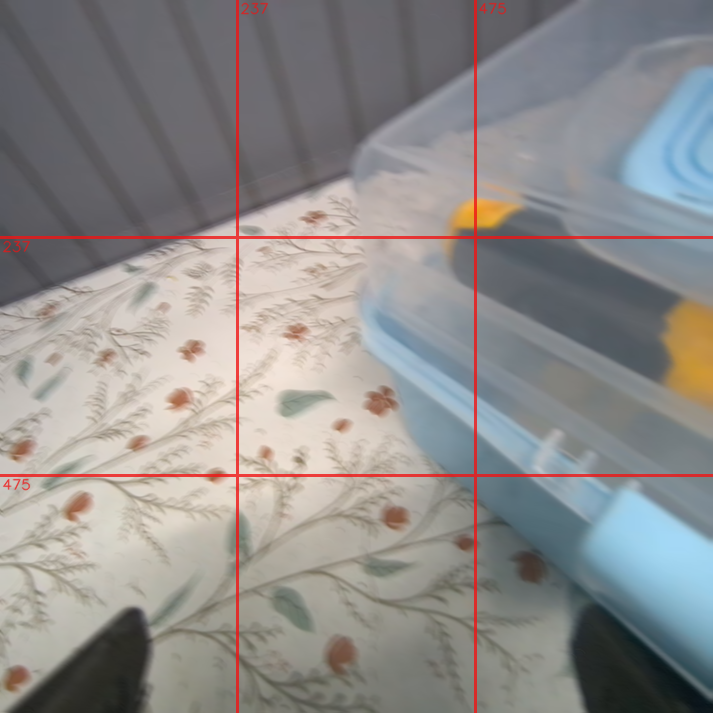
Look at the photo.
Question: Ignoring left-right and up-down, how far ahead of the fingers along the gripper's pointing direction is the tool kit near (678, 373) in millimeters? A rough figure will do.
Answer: Still 19 millimeters.

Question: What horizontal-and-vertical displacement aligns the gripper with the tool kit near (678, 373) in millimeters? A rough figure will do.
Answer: Shift 67 millimeters to the right and 50 millimeters up.

